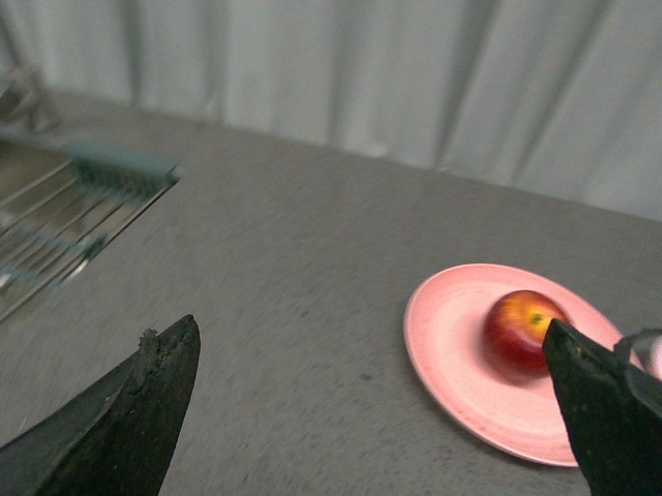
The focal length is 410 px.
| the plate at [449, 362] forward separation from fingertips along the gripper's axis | 0.22 m. |
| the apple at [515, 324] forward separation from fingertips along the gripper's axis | 0.21 m. |
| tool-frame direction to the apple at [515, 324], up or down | Down. |
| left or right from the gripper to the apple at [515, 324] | Right. |
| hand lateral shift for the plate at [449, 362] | Right 0.11 m. |
